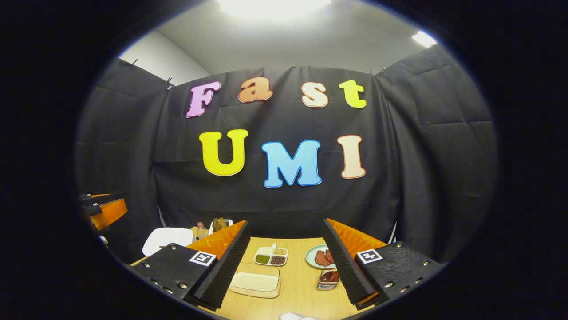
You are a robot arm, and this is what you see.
Q1. Can you tell me which is farther away, the spot at pixel (x=331, y=150) or the spot at pixel (x=298, y=59)?
A1. spot at pixel (x=298, y=59)

Q2. Quick one: depth of the spot at pixel (x=323, y=195)? Report lengths in metres.
A2. 0.817

Q3. Between the spot at pixel (x=331, y=150) and the spot at pixel (x=327, y=150), what's the distance? Report lengths in metres.
A3. 0.029

Q4. If I'm looking through this camera, how far away is the spot at pixel (x=281, y=258)? Report lengths in metres.
A4. 0.515

Q5. How far is the spot at pixel (x=323, y=195) located from the spot at pixel (x=275, y=90)? Report lengths in metres.
A5. 0.829

Q6. Distance of the spot at pixel (x=286, y=171) from the lens? Report lengths in metres.
A6. 0.824

Q7. Depth to the spot at pixel (x=275, y=90), please. Report lengths in metres.
A7. 0.847

